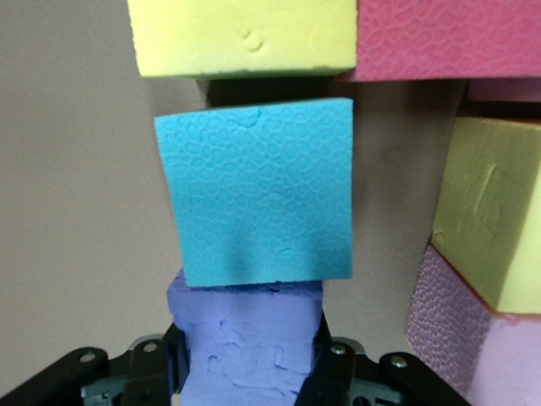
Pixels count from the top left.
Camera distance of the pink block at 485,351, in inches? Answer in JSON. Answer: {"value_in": 4.8}
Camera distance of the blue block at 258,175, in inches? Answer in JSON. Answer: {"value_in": 3.9}
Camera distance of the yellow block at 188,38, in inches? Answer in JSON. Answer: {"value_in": 3.5}
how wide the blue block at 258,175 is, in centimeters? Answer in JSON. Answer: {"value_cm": 5.5}
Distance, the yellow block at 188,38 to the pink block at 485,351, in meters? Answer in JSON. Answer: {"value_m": 0.147}
